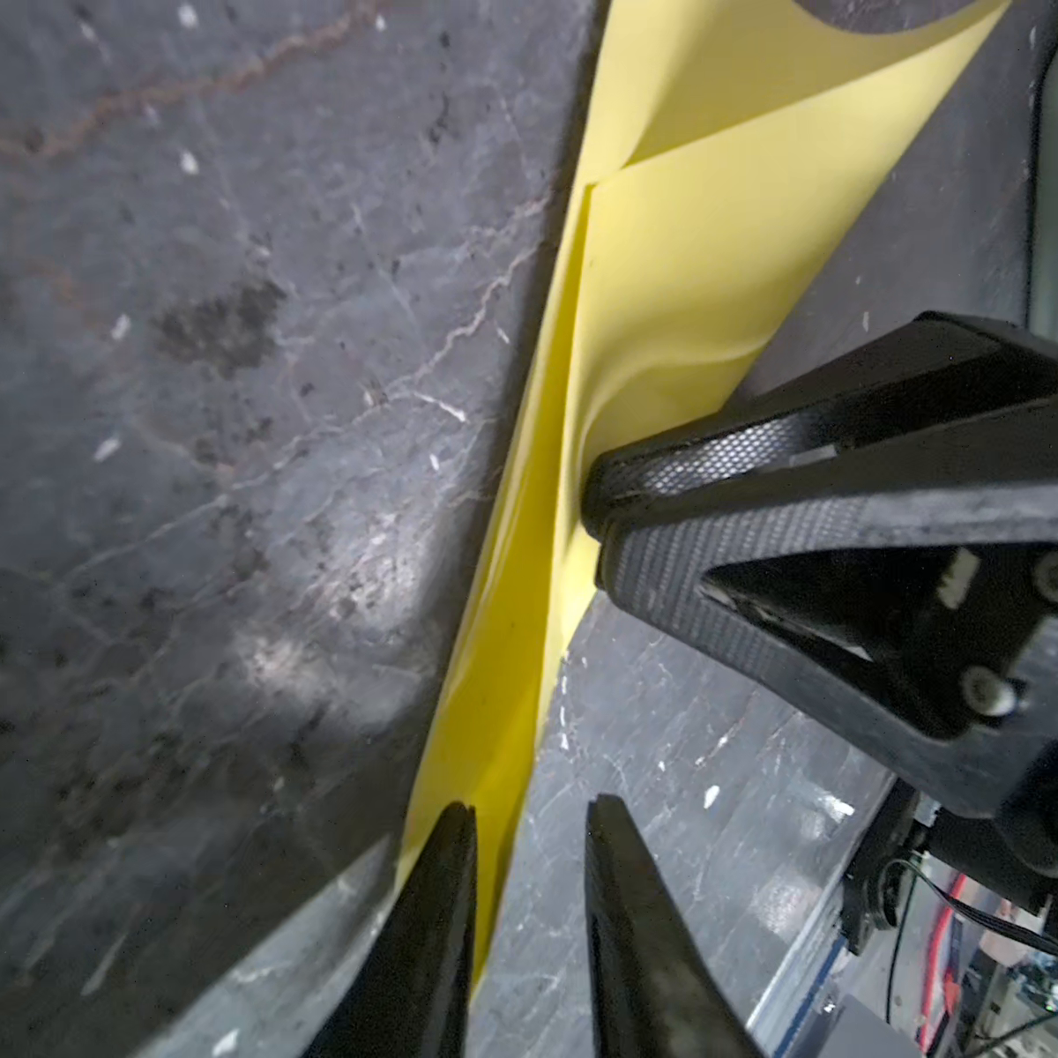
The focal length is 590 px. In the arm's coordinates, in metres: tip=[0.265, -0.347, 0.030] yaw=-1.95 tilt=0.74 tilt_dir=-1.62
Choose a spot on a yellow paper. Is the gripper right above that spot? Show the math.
Yellow paper: pixel (696, 160)
Where the gripper would land: (482, 801)
Offset right in the picture ≈ 0.048 m
Offset up in the picture ≈ 0.102 m
Picture right, in the arm's axes = (cos(yaw), sin(yaw)) = (cos(-1.95), sin(-1.95)) = (-0.370, -0.929)
Picture up, in the arm's axes = (-sin(yaw), cos(yaw)) = (0.929, -0.370)
Move = offset right × picture right + offset up × picture up = 0.048 × (-0.370, -0.929) + 0.102 × (0.929, -0.370) = (0.077, -0.082) m
Goal = tip + move = (0.265, -0.347) + (0.077, -0.082) = (0.342, -0.429) m
Length of the move = √(0.077² + (-0.082)²) = 0.112 m
Lined up (within 0.02 m)? 0.112 ≥ 0.02, so no
